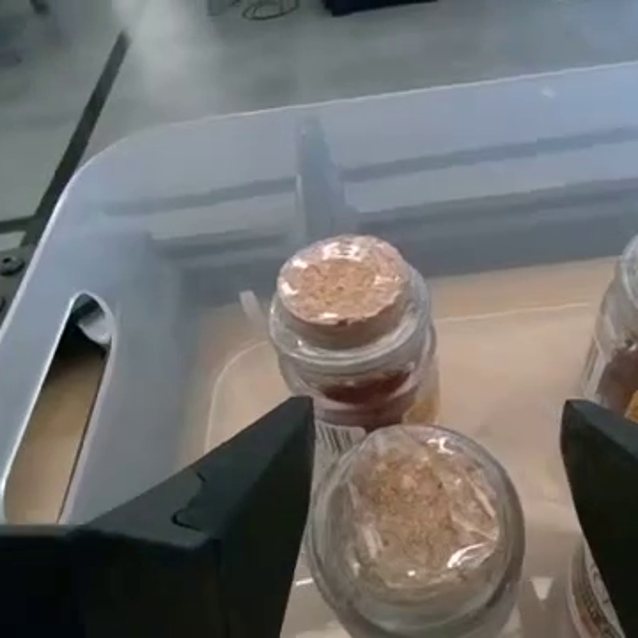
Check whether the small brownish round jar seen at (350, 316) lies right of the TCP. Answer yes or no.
No

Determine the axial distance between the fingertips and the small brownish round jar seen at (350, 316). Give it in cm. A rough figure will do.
2

